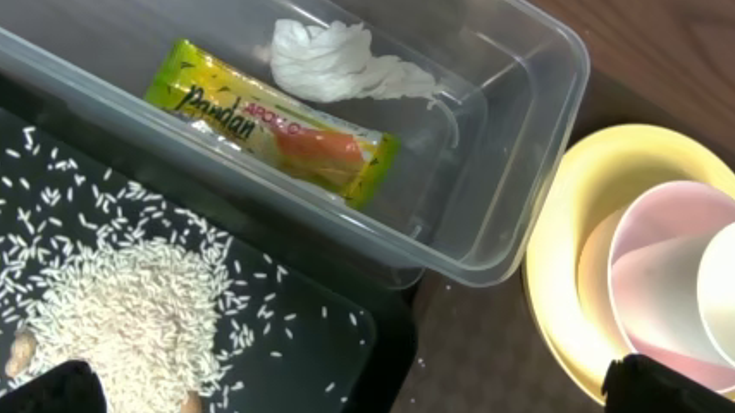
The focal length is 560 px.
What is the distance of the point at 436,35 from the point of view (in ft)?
0.998

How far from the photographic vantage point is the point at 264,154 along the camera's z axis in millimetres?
307

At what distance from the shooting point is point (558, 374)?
0.345 metres

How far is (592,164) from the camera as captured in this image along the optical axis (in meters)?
0.363

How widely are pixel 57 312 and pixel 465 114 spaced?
0.252m

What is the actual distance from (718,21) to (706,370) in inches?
10.67

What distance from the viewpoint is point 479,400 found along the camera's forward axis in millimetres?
329

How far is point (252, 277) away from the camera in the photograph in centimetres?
30.5

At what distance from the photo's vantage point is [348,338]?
0.314m

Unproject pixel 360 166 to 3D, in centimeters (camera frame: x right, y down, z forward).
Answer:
(-0.4, -2.3, 31.0)

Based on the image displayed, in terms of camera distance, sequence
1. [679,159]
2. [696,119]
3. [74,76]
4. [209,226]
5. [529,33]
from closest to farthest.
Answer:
[74,76]
[529,33]
[209,226]
[679,159]
[696,119]

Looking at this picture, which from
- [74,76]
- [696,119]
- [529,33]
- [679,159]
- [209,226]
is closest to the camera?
[74,76]

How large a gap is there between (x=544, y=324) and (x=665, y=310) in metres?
0.069

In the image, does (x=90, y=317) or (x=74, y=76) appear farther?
(x=90, y=317)

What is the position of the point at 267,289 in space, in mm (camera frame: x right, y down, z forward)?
(-55, 46, 306)

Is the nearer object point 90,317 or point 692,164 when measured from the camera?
point 90,317

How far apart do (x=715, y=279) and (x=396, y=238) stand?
0.554 feet

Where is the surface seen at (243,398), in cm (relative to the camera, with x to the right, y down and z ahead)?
(-6.5, 10.1, 29.4)

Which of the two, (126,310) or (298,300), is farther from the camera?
(298,300)

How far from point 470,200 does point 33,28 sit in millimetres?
255

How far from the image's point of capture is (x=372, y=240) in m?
0.232

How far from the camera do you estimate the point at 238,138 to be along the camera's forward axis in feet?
1.000

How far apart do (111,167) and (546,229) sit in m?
0.256
